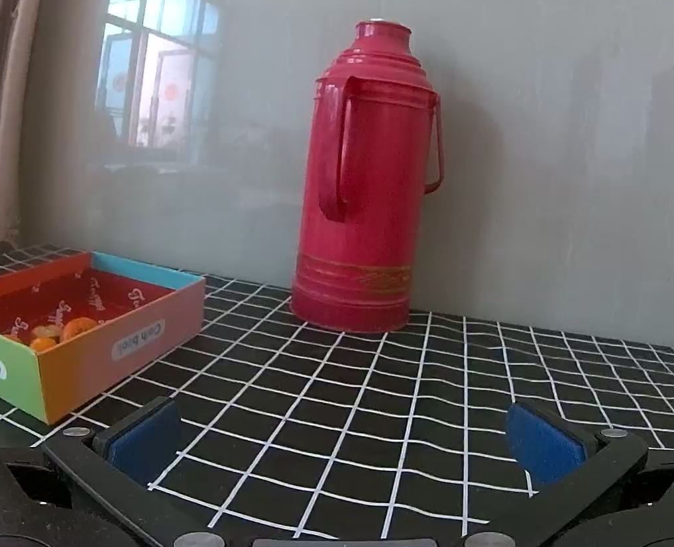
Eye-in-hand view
range to the surface at 395,231 = 56 cm
the surface at 180,244 / the surface at 388,391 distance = 47 cm
measured distance the surface at 18,294 to the surface at 95,34 = 55 cm
estimated depth of the surface at 93,524 = 6 cm
the surface at 180,244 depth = 76 cm
the surface at 95,34 vs the surface at 388,391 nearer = the surface at 388,391
estimated depth of the surface at 337,185 = 51 cm
direct distance the surface at 337,185–the surface at 395,231 = 9 cm
